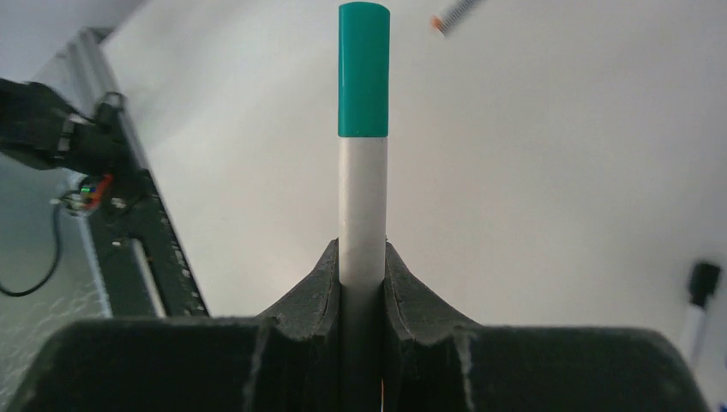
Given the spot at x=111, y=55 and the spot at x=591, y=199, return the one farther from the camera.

the spot at x=111, y=55

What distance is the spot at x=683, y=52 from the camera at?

0.308 m

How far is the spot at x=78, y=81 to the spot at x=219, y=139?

0.355 m

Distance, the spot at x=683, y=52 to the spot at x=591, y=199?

0.148 m

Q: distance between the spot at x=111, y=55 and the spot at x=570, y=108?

0.692 m

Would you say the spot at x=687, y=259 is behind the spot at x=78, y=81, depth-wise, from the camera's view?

no

